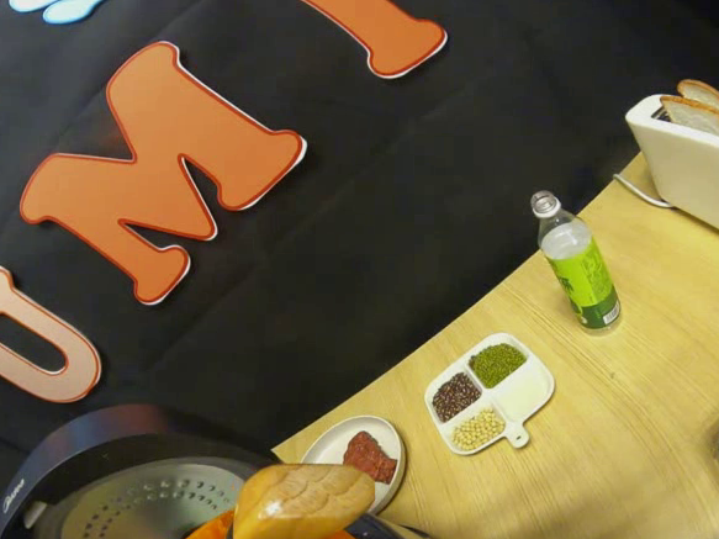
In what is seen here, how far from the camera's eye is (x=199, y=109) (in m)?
0.478

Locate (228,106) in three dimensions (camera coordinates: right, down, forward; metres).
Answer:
(-0.164, -0.267, 0.488)

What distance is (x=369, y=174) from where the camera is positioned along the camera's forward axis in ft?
1.872

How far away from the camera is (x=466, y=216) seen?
62.0cm

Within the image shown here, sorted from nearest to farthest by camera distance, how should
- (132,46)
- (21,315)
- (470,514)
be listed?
(470,514) → (132,46) → (21,315)

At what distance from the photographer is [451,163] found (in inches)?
22.82

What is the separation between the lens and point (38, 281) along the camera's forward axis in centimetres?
52.7

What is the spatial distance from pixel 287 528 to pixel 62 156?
24.91 inches

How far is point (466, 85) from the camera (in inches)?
20.87

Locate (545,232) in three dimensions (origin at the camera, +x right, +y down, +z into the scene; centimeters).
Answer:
(20.3, -5.2, 39.0)

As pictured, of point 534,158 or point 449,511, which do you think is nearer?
point 449,511

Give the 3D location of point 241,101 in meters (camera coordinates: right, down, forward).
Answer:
(-0.146, -0.275, 0.491)

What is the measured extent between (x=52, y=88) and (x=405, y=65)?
1.739ft

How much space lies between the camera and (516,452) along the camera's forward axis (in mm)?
392

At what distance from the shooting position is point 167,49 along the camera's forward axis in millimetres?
428

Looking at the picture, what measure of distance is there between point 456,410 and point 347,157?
42.6 centimetres

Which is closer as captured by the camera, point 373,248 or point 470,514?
point 470,514

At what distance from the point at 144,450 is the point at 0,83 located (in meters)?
0.706

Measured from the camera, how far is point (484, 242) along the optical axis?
0.644 meters

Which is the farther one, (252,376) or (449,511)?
(252,376)

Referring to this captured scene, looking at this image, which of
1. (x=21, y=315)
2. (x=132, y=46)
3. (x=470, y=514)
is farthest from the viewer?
(x=21, y=315)

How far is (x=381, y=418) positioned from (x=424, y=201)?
0.394m

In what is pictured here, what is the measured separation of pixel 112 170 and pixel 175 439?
1.645 ft
